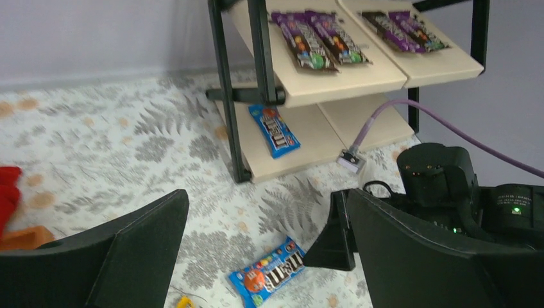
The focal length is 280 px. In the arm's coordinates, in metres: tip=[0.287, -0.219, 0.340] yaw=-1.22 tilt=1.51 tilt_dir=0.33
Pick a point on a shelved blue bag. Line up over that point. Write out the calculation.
Shelved blue bag: pixel (273, 130)
Where the gripper would land: (210, 297)
Gap right in the image ≈ 0.080 m
Gap up in the image ≈ 0.299 m
Image right, in the arm's axes = (cos(yaw), sin(yaw)) = (cos(-1.22), sin(-1.22)) = (0.344, -0.939)
Image up, in the arm's axes = (-sin(yaw), cos(yaw)) = (0.939, 0.344)
Move = gap right × image right + gap up × image up = 0.080 × (0.344, -0.939) + 0.299 × (0.939, 0.344) = (0.308, 0.028) m
Target = tip + move = (0.287, -0.219) + (0.308, 0.028) = (0.595, -0.191) m
Length of the move = √(0.308² + 0.028²) = 0.309 m
Lined up to begin with (within 0.02 m)? 0.309 ≥ 0.02, so no
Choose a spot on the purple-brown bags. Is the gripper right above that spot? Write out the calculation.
Purple-brown bags: pixel (324, 37)
Where the gripper would land: (210, 297)
Gap right in the image ≈ 0.105 m
Gap up in the image ≈ 0.325 m
Image right, in the arm's axes = (cos(yaw), sin(yaw)) = (cos(-1.22), sin(-1.22)) = (0.344, -0.939)
Image up, in the arm's axes = (-sin(yaw), cos(yaw)) = (0.939, 0.344)
Move = gap right × image right + gap up × image up = 0.105 × (0.344, -0.939) + 0.325 × (0.939, 0.344) = (0.341, 0.013) m
Target = tip + move = (0.287, -0.219) + (0.341, 0.013) = (0.628, -0.206) m
Length of the move = √(0.341² + 0.013²) = 0.341 m
Lined up (within 0.02 m)? 0.341 ≥ 0.02, so no
